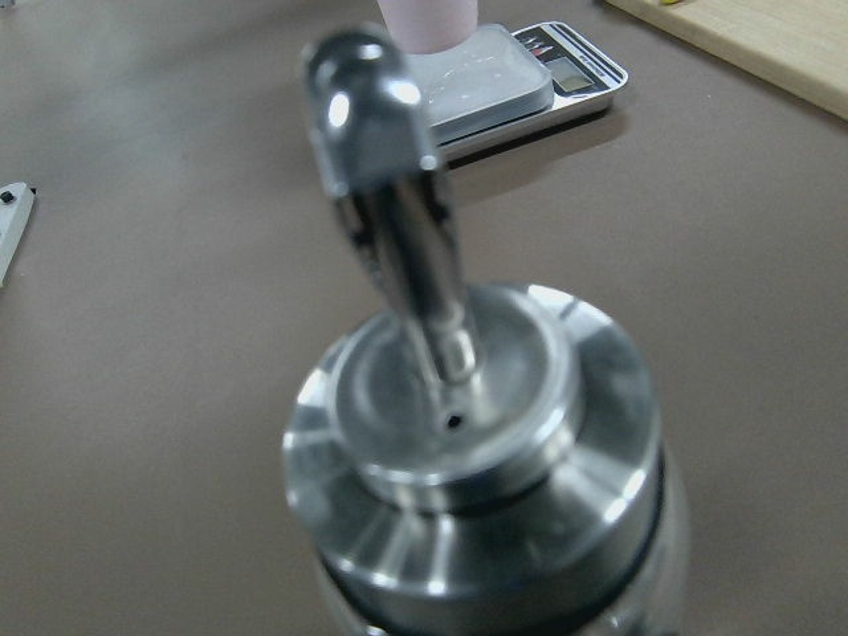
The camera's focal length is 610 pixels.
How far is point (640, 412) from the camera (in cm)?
13.0
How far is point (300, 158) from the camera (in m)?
0.507
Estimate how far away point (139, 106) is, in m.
0.692
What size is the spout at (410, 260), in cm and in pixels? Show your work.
Actual span ≈ 7.1 cm
Edges: (338, 34), (450, 384)
Span in the image = √((450 - 338)² + (384 - 34)²) = 367 px
